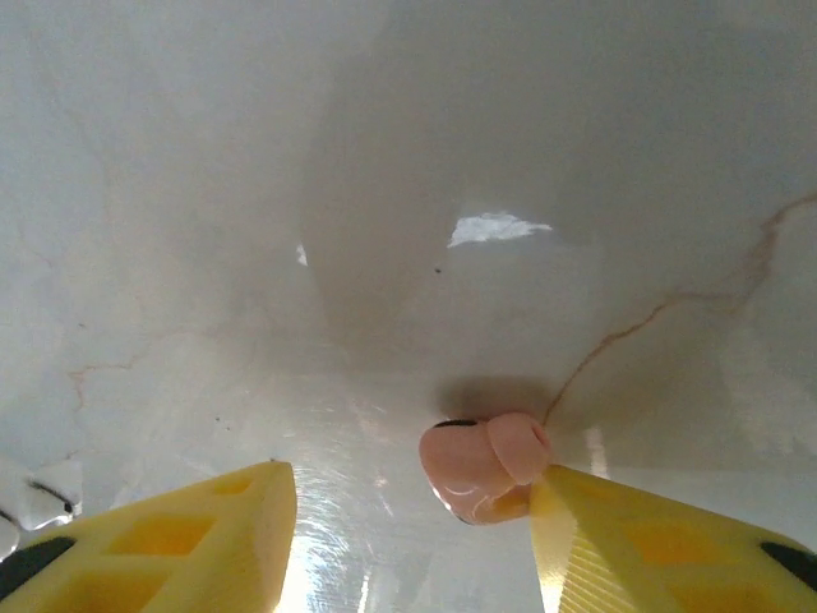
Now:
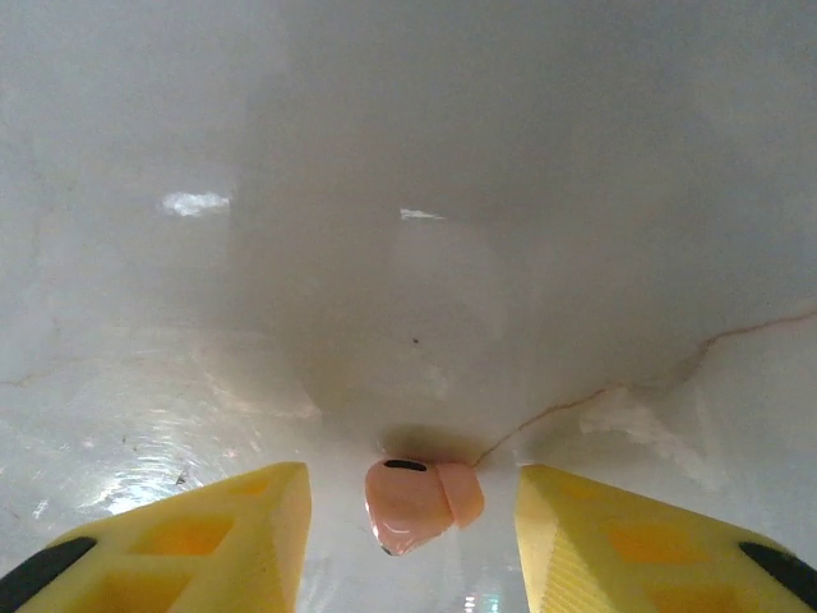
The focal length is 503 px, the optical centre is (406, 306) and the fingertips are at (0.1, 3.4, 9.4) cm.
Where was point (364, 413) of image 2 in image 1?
[412, 369]
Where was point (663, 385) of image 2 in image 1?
[733, 290]
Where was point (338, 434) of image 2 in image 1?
[391, 396]
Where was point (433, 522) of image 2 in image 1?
[492, 481]
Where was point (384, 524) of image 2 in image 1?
[444, 487]
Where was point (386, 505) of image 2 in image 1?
[442, 466]
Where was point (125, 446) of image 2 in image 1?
[218, 424]
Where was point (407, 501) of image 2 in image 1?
[463, 460]
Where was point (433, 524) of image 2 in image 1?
[492, 482]
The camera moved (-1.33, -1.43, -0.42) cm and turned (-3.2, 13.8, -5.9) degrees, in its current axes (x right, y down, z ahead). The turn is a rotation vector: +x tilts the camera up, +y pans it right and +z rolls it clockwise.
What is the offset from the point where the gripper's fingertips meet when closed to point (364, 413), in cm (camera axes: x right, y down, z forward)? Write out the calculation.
Match in image 1: (412, 369)
Lens distortion: small
Corrected for the turn = (412, 369) rotated by (3.2, -13.8, 5.9) degrees = (284, 336)
Parallax in x = 284 - 364 = -80 px
Pixels from centre = 284 - 406 = -122 px
Depth = (focal length · move right - pixels from centre · move ahead) / parallax = (503 · (-1.33) - (-122) · (-0.42)) / (-80) = (-668.99 - 51.24) / (-80) = -720.23 / (-80) = 9.0 cm
Right of the camera = (x - centre x) · depth / focal length = (364 - 406) · 9.0 / 503 = -0.8 cm
Down from the camera = (y - centre y) · depth / focal length = (413 - 306) · 9.0 / 503 = 1.9 cm
From the fingertips = (right, down, depth) - fingertips = (-0.8, 1.9, 9.0) - (0.1, 3.4, 9.4) = (-0.9, -1.5, -0.4) cm
Between the fingers? maybe
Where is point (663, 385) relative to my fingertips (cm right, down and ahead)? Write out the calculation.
Match in image 1: (733, 290)
Lens distortion: small
Corrected for the turn = (733, 290) rotated by (3.2, -13.8, 5.9) degrees = (583, 289)
Parallax in y = 289 - 385 = -96 px
Pixels from centre = 289 - 306 = -17 px
Depth = (focal length · move down - pixels from centre · move ahead) / parallax = (503 · (-1.43) - (-17) · (-0.42)) / (-96) = (-719.29 - 7.14) / (-96) = -726.43 / (-96) = 7.6 cm
Right of the camera = (x - centre x) · depth / focal length = (663 - 406) · 7.6 / 503 = 3.9 cm
Down from the camera = (y - centre y) · depth / focal length = (385 - 306) · 7.6 / 503 = 1.2 cm
From the fingertips = (right, down, depth) - fingertips = (3.9, 1.2, 7.6) - (0.1, 3.4, 9.4) = (3.8, -2.2, -1.8) cm
Between the fingers? no
